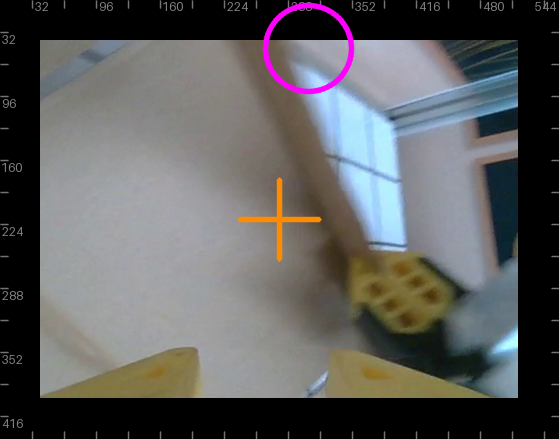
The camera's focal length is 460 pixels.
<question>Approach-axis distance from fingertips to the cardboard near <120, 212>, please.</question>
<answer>The forward offset of the cardboard near <120, 212> from the gripper's fingertips along the approach axis is 19.8 centimetres.</answer>
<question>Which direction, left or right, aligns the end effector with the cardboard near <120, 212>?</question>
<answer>Relative to the gripper, the cardboard near <120, 212> is on the left.</answer>
